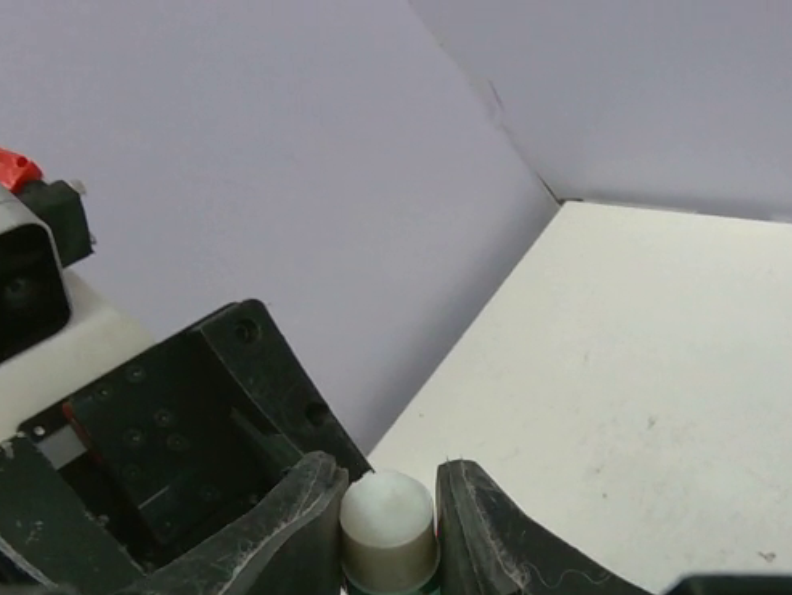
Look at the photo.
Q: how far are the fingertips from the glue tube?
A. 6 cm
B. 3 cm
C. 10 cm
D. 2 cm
D
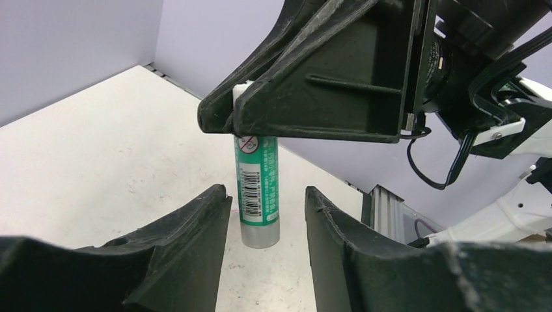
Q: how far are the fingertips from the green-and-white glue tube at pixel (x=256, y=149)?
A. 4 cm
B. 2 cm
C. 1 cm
A
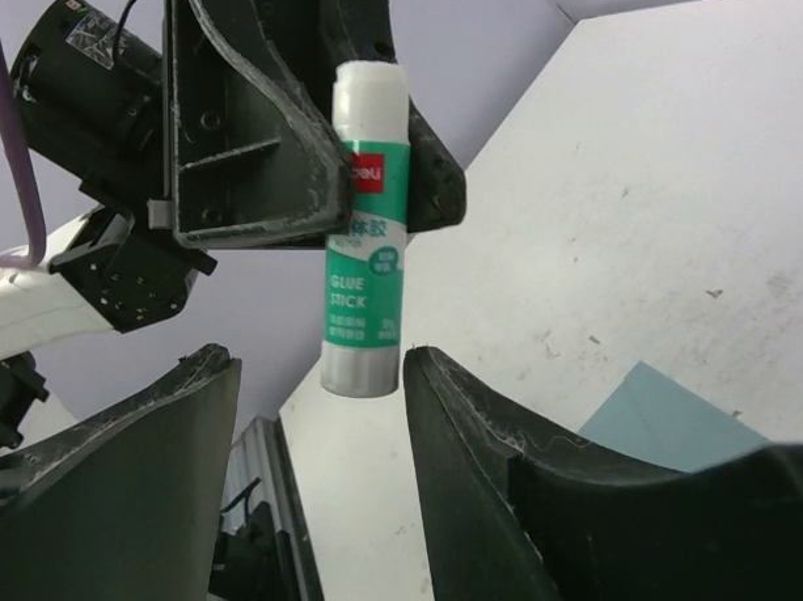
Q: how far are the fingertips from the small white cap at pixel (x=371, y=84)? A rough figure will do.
7 cm
